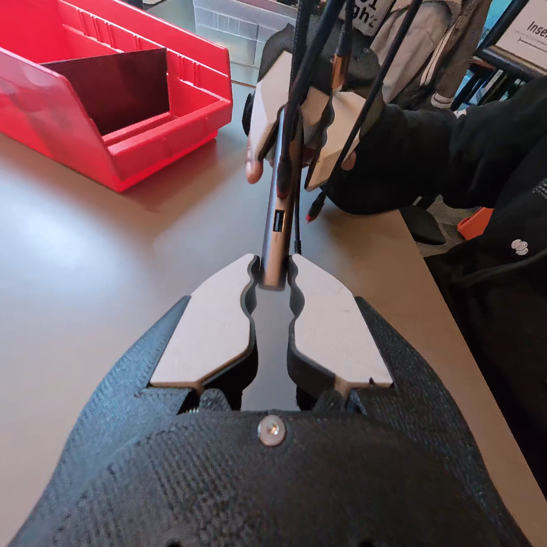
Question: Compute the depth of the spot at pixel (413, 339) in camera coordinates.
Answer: 22.6cm

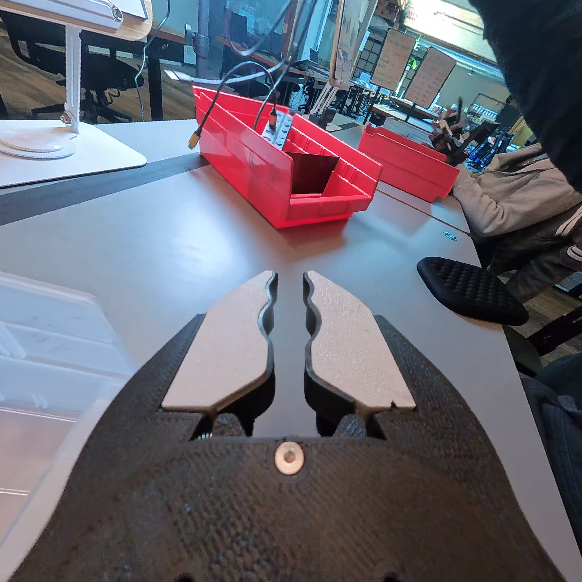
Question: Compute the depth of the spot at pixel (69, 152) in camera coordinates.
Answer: 33.4cm

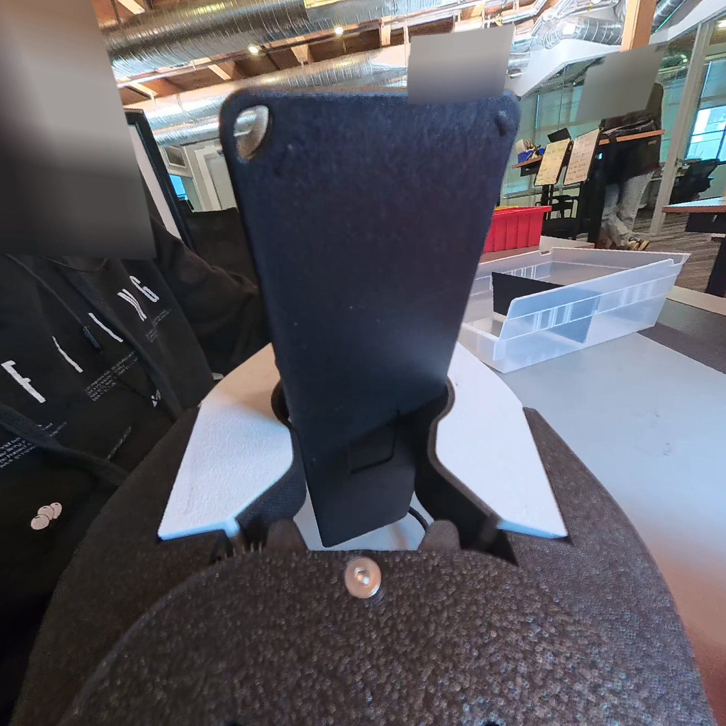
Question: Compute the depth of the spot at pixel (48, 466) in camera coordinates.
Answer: 21.0cm

